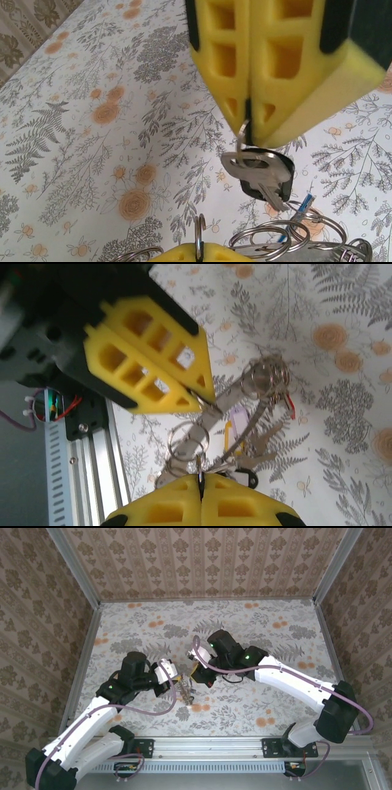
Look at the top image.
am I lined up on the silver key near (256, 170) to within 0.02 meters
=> No
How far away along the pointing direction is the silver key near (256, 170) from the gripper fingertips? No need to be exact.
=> 0.02 meters or so.
